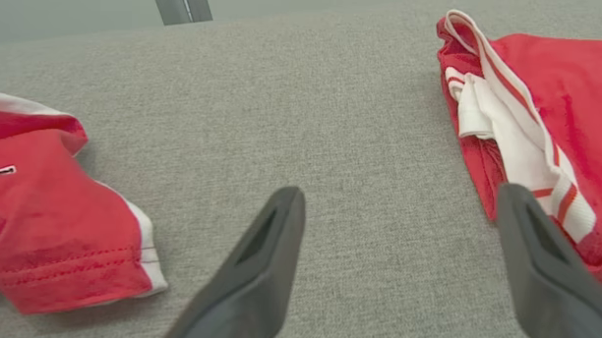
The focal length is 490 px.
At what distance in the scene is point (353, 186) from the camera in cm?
23.4

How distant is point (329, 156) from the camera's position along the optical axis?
25.3 cm

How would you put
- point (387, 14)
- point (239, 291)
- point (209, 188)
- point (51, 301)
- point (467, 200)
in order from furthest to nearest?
1. point (387, 14)
2. point (209, 188)
3. point (467, 200)
4. point (51, 301)
5. point (239, 291)

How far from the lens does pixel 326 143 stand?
26.2 cm

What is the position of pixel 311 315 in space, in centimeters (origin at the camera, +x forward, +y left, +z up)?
(18.6, -0.4, -5.6)

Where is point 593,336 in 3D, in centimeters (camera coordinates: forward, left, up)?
(6.4, -4.2, -2.4)

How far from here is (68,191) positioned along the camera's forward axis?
0.665 feet

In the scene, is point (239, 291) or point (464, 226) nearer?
point (239, 291)

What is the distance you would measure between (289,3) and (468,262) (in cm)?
63.0

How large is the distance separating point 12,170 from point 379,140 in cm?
16.3

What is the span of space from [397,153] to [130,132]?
15.3 centimetres

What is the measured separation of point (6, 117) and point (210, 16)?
551mm

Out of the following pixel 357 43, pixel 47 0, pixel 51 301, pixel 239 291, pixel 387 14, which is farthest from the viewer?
pixel 47 0

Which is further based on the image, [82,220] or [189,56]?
[189,56]

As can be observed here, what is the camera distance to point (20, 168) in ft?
0.685

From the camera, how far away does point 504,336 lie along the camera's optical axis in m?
0.166

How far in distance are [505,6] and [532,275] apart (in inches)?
15.15

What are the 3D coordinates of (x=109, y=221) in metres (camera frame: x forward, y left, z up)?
(0.199, 0.072, -0.020)

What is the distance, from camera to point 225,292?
8.2 cm

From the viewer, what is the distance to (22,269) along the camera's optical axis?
188 mm

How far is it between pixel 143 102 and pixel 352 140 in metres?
0.139

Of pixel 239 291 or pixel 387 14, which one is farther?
pixel 387 14

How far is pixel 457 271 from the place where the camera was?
0.619 ft
